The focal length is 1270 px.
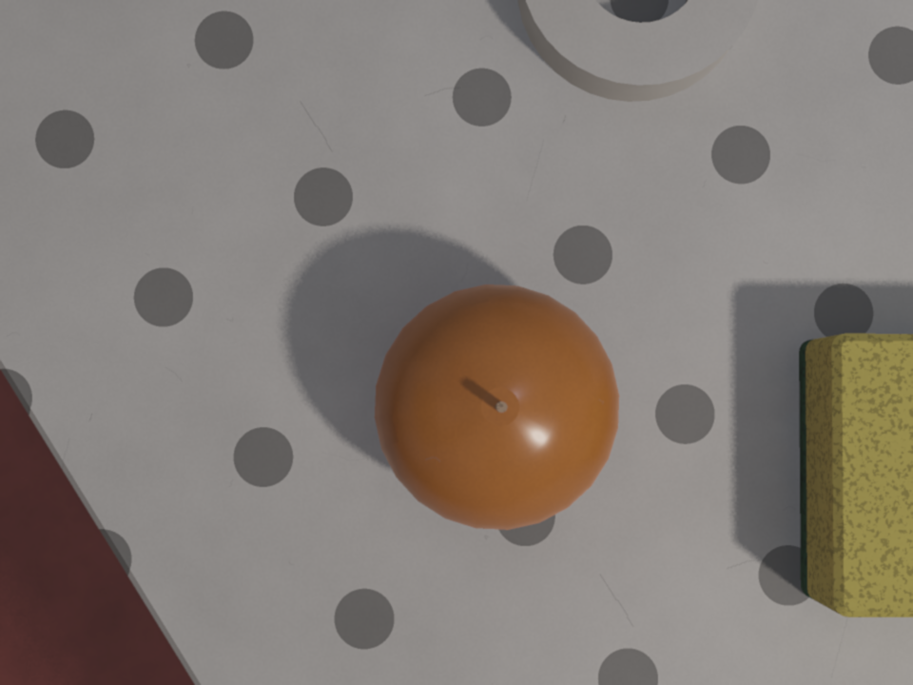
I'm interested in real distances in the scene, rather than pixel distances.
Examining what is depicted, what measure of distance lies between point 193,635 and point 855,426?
0.620ft

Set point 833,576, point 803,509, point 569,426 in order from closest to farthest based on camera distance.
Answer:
1. point 569,426
2. point 833,576
3. point 803,509

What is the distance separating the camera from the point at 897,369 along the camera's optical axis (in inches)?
12.80

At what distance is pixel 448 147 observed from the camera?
14.28 inches

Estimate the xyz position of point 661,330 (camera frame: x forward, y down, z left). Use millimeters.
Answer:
(360, -3, -58)

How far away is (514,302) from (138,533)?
13.0 cm

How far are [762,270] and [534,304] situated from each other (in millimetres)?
83

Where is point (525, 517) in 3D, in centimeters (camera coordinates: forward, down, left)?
(31.5, 4.3, -1.7)

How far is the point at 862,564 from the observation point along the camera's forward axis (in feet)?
1.059

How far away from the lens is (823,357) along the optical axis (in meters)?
0.335

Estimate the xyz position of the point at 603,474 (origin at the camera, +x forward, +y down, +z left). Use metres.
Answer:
(0.358, 0.037, -0.042)

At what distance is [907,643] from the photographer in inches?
14.01

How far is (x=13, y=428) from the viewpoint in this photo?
118.3 cm

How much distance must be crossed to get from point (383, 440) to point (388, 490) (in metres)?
0.042

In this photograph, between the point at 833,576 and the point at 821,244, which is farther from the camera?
the point at 821,244

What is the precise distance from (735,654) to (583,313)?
105mm

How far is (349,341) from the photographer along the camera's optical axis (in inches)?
14.17

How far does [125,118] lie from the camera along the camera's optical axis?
363mm

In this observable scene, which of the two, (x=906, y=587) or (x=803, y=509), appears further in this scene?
(x=803, y=509)

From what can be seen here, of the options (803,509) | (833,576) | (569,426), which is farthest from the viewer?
(803,509)

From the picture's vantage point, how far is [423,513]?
35.8cm
